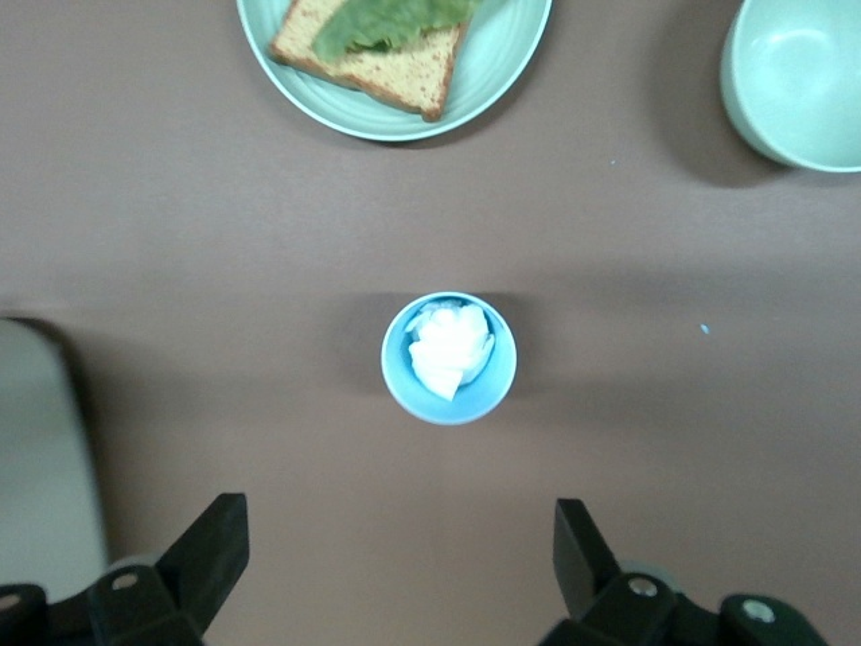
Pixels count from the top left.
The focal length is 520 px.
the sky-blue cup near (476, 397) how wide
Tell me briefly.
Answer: 3.2 inches, roughly.
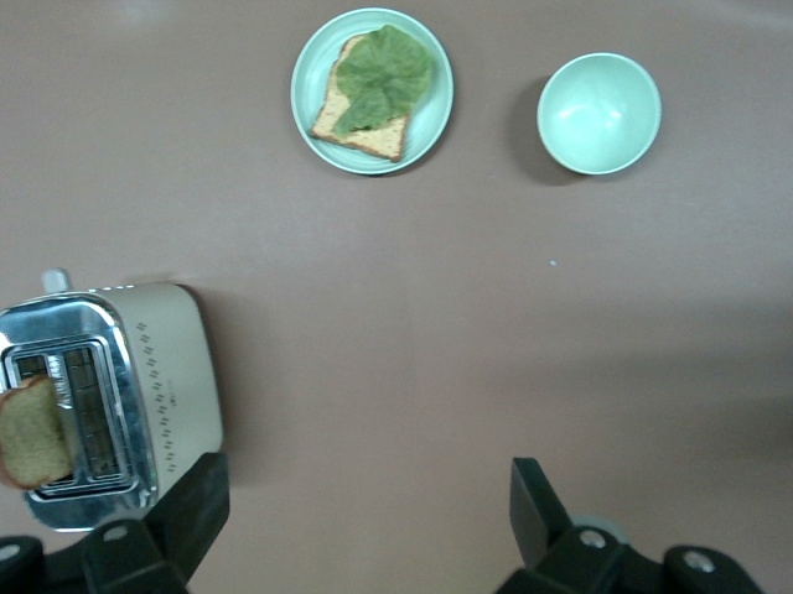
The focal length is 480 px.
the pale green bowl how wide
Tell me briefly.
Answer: 5.4 inches, roughly.
